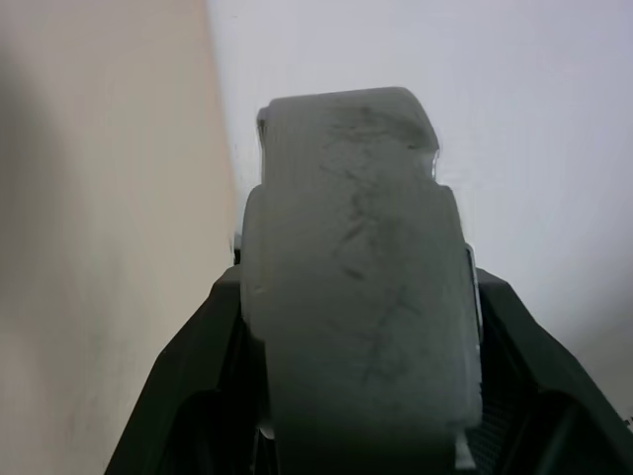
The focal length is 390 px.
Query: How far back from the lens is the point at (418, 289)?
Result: 6.1 centimeters
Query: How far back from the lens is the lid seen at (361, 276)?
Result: 6.2 centimeters
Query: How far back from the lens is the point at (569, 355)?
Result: 6.5 centimeters
